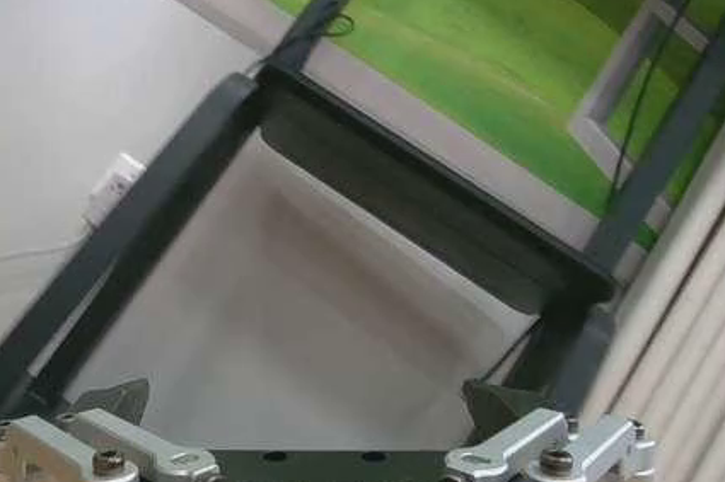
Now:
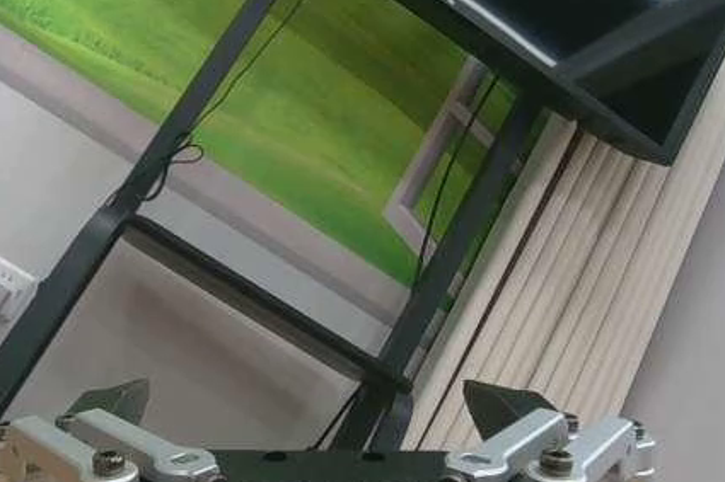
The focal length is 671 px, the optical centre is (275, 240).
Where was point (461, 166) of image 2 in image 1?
[664, 73]
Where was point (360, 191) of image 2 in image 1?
[537, 101]
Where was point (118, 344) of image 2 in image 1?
[250, 260]
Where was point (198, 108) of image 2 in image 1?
out of view
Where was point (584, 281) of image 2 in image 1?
out of view
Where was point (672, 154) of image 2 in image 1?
out of view
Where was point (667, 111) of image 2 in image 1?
out of view
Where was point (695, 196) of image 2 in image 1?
out of view
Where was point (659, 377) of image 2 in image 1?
out of view
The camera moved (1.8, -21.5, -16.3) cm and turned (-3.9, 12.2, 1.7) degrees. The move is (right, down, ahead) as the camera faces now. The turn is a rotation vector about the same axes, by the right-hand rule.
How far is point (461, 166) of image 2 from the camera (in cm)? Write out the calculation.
Same point in image 1: (664, 73)
Lens distortion: small
With the camera's turn undone = (664, 73) rotated by (3.9, -12.2, -1.7) degrees = (492, 32)
Shift in y = 32 - 166 = -134 px
Pixels from centre = 32 - 240 = -208 px
Depth = (focal length · move down - pixels from centre · move ahead) / shift = (671 · (-21.5) - (-208) · (-16.3)) / (-134) = (-14426.5 - 3390.4) / (-134) = -17816.9 / (-134) = 133.0 cm
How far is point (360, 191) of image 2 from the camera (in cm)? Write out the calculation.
Same point in image 1: (537, 101)
Lens distortion: small
With the camera's turn undone = (537, 101) rotated by (3.9, -12.2, -1.7) degrees = (381, 56)
Shift in y = 56 - 191 = -135 px
Pixels from centre = 56 - 240 = -184 px
Depth = (focal length · move down - pixels from centre · move ahead) / shift = (671 · (-21.5) - (-184) · (-16.3)) / (-135) = (-14426.5 - 2999.2) / (-135) = -17425.7 / (-135) = 129.1 cm
